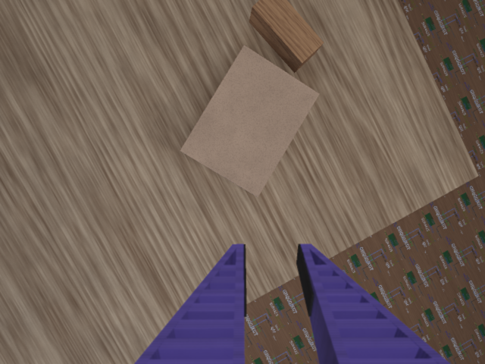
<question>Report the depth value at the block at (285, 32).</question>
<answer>About 0.368 m.</answer>
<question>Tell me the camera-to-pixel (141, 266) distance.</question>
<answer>About 0.396 m.</answer>
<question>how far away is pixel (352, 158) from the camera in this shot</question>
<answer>About 0.417 m.</answer>
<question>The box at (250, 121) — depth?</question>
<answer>About 0.368 m.</answer>
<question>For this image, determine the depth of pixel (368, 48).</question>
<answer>About 0.415 m.</answer>
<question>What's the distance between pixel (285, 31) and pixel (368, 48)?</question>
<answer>About 0.131 m.</answer>
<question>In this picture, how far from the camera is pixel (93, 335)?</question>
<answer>About 0.392 m.</answer>
